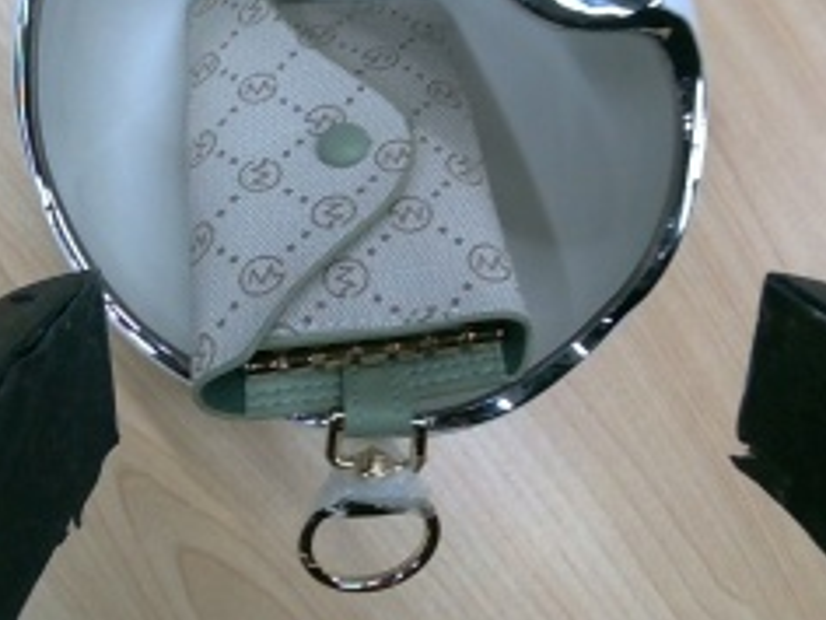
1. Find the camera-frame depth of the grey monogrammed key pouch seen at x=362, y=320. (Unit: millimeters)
Approx. 135 mm.
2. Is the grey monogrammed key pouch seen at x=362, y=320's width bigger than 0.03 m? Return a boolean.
True
